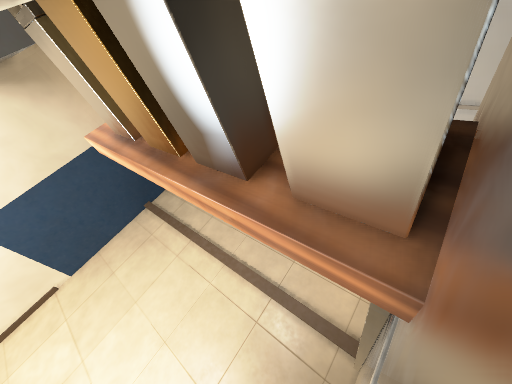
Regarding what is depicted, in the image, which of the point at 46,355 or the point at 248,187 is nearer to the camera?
the point at 248,187

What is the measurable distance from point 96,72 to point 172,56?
0.650ft

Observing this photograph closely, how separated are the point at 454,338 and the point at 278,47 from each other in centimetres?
13.9

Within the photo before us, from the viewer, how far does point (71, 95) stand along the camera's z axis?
6.887ft

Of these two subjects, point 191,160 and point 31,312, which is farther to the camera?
point 31,312

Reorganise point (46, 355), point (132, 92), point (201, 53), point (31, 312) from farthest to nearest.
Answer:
1. point (31, 312)
2. point (46, 355)
3. point (132, 92)
4. point (201, 53)

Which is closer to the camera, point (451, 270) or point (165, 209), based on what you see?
point (451, 270)

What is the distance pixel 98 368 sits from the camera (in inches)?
70.23

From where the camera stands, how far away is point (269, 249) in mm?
2044

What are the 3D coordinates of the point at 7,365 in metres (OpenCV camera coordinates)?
(-2.307, 1.610, 2.039)

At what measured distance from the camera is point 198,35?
0.162 metres

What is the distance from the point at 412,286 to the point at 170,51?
0.792 feet

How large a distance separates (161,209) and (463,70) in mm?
3113

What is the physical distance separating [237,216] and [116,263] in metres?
2.845

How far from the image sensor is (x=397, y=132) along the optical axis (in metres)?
0.110

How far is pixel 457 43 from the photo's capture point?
0.248ft

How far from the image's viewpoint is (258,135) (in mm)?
246

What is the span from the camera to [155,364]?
168.1cm

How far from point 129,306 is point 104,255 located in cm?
88.8

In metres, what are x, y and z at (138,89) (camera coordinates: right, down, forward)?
(-0.143, -0.124, 0.267)

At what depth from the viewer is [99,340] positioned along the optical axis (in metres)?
1.939

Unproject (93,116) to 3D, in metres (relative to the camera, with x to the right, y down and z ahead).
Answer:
(-1.683, -0.782, 2.275)

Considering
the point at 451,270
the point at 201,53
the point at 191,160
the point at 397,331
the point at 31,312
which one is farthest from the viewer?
the point at 31,312
